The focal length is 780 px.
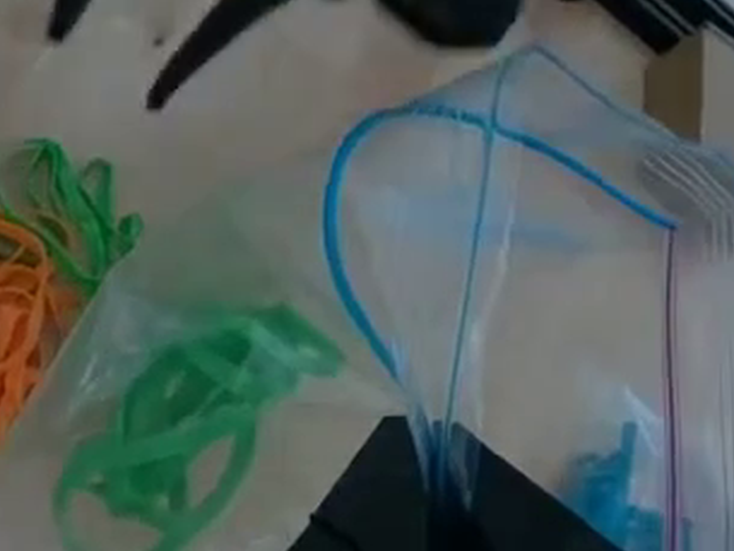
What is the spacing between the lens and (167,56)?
381mm

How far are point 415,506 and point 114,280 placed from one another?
275 millimetres

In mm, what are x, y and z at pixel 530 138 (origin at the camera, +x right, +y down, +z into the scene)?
(101, -84, 490)

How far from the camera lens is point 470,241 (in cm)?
43.9

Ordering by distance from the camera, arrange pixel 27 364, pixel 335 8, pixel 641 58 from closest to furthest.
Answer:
pixel 27 364, pixel 335 8, pixel 641 58

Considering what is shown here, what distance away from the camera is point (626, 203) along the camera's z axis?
516 millimetres

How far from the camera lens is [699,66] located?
51.9 cm

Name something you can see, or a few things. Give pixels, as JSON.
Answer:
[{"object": "blue-edged clear bag", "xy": [528, 289]}]

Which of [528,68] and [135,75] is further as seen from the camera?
[528,68]

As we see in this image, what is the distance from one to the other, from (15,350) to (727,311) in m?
0.449

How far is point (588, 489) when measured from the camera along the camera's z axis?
416mm

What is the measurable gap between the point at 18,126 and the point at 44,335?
0.313 feet

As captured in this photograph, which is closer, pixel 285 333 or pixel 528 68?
pixel 285 333

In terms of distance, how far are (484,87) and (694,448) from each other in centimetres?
25.4

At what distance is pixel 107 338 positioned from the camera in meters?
0.316

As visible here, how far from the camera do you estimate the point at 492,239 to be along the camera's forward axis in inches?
17.64

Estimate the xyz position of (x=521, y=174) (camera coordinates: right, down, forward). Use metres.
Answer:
(0.092, -0.060, 0.476)

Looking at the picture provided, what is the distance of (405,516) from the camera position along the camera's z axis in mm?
73
